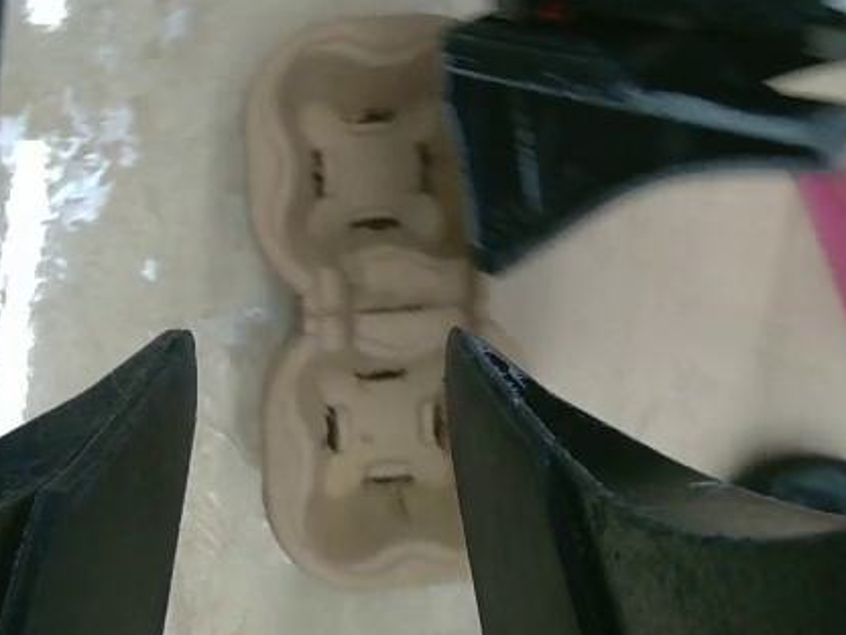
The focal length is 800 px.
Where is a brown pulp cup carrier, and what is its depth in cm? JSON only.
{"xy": [354, 171], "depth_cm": 33.3}
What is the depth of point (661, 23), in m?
0.195
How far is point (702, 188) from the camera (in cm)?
39.1
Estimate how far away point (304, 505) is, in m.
0.296
